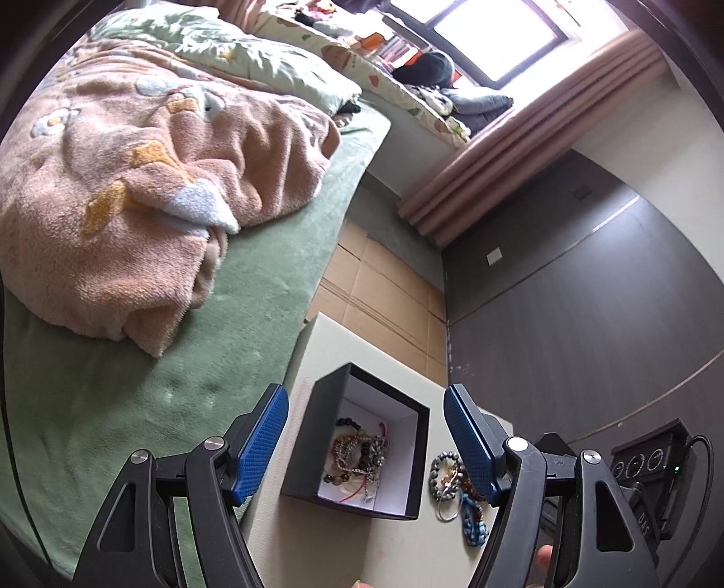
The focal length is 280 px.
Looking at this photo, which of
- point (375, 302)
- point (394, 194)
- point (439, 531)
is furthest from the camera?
point (394, 194)

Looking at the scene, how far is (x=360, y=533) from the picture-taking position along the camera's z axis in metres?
0.207

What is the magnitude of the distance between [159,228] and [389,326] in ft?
3.273

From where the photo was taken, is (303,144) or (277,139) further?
(303,144)

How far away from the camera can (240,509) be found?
162 millimetres

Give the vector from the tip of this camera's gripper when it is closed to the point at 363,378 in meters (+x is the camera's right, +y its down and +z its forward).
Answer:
(-0.001, 0.023, 0.114)

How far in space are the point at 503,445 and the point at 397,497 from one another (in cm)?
19.1

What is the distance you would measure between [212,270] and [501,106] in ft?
6.423

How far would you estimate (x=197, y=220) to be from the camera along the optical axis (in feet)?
0.644

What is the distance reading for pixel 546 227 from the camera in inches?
43.43

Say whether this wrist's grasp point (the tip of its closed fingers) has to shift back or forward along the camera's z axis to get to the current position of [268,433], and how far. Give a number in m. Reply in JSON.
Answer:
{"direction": "back", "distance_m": 0.039}

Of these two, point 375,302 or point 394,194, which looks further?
point 394,194

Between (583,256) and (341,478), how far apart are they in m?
1.168

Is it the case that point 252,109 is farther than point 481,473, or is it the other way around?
point 252,109

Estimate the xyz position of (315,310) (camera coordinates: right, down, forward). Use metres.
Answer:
(-0.161, -0.013, 0.918)

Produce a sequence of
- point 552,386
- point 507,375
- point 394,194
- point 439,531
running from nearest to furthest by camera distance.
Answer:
point 439,531
point 552,386
point 507,375
point 394,194

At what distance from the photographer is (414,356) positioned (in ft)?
3.711

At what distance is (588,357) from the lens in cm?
67.6

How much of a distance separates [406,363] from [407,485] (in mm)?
865

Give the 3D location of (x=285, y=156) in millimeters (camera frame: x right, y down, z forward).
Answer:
(-105, -211, 318)

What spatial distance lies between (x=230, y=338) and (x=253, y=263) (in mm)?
95

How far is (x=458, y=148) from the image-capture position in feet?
4.362

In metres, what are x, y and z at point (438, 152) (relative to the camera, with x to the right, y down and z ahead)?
(0.437, -0.952, 1.394)

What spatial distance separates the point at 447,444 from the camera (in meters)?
0.343

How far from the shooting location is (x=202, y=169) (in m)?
0.206

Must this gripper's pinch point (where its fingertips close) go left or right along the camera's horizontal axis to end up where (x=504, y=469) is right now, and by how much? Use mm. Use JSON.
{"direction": "right", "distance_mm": 43}

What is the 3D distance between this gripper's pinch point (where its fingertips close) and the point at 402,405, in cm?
14.9
